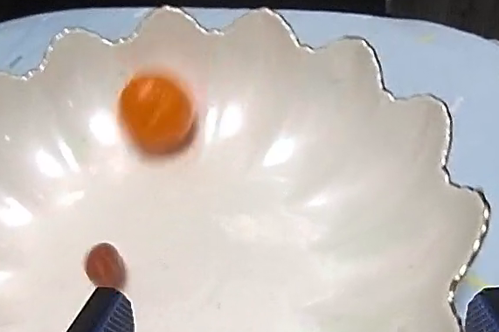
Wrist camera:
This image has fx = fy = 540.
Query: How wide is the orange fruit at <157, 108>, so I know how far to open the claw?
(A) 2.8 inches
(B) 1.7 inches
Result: B
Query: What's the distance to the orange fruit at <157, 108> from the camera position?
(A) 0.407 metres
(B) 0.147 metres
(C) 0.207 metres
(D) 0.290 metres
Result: D
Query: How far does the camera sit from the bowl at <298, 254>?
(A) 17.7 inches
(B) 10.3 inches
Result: B
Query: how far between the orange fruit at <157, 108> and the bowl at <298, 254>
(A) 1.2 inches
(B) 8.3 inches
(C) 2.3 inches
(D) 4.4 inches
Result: D
